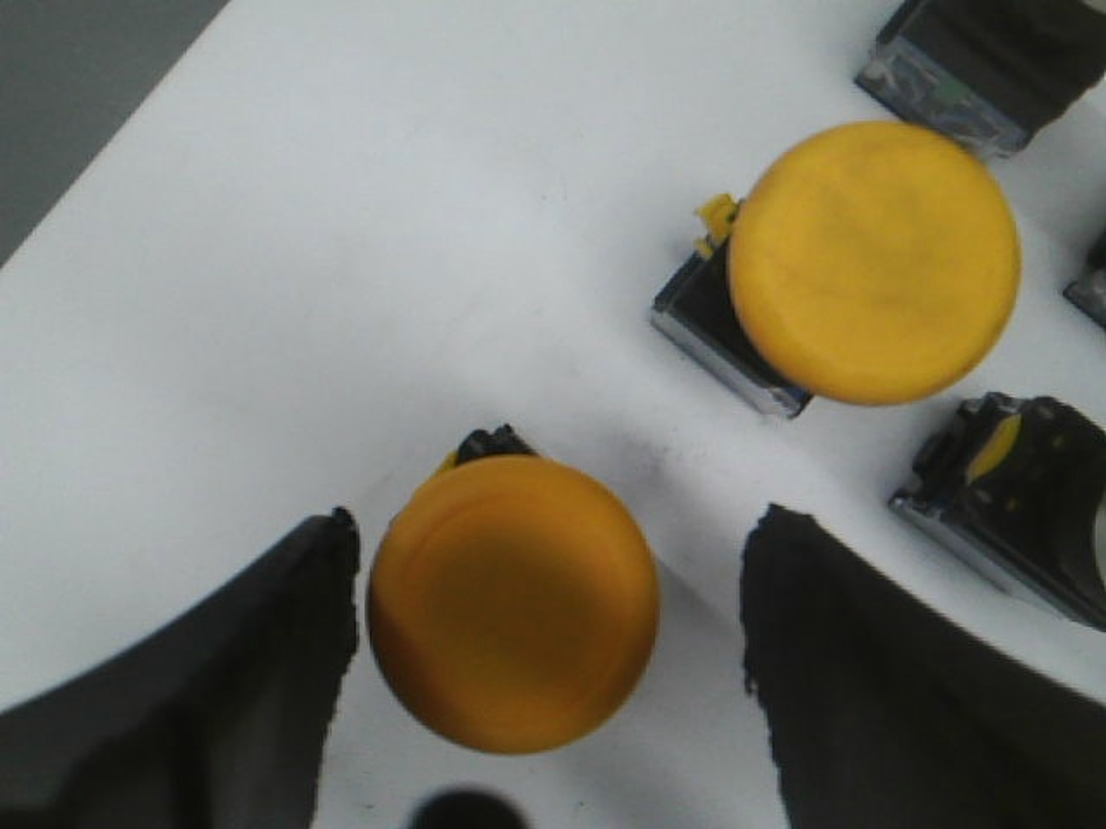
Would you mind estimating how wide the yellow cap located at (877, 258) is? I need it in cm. 3.7 centimetres
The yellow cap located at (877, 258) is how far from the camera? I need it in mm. 111 millimetres
